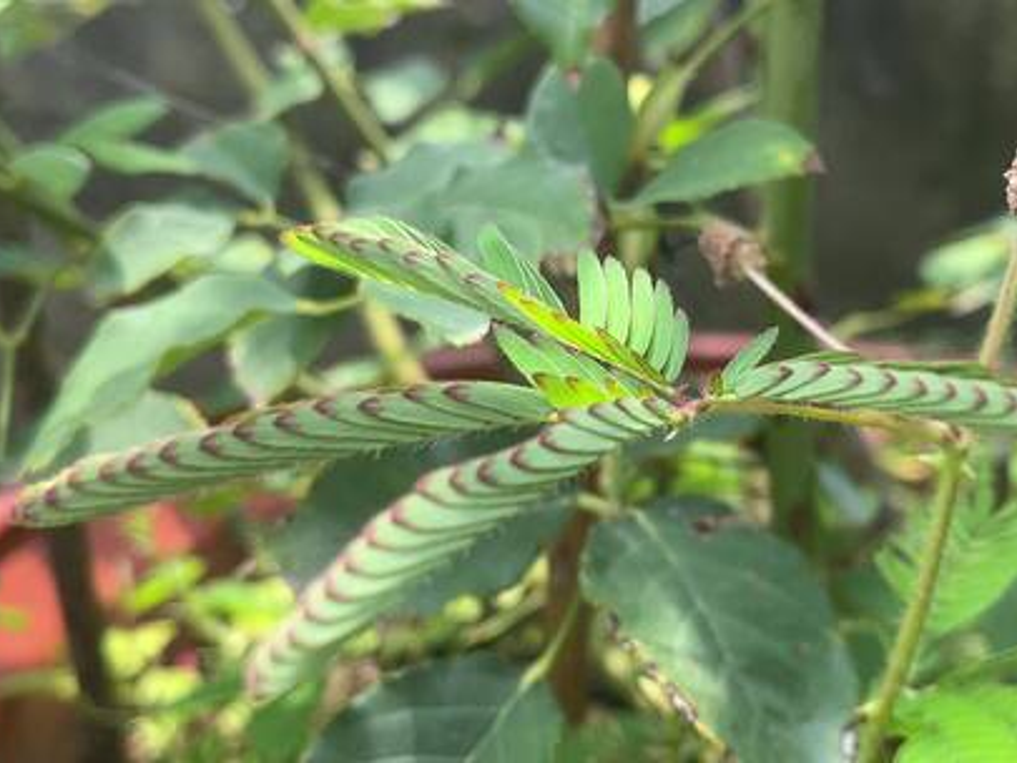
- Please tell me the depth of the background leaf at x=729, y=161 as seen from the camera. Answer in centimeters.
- 29.4 centimeters.
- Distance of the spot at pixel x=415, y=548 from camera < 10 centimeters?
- No.
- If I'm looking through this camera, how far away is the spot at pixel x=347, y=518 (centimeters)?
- 29.0 centimeters.
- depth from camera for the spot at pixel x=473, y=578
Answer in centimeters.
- 29.0 centimeters.
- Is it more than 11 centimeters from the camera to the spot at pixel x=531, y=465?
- Yes.
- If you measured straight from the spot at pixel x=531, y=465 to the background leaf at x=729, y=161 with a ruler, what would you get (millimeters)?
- 99 millimeters.
